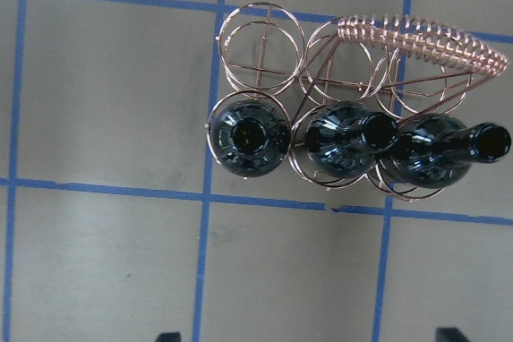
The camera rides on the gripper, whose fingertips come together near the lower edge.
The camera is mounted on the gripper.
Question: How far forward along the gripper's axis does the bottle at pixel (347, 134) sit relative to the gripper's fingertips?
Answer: 18.1 centimeters

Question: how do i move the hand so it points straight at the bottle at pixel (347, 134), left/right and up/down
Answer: right 4.6 centimeters and up 8.4 centimeters

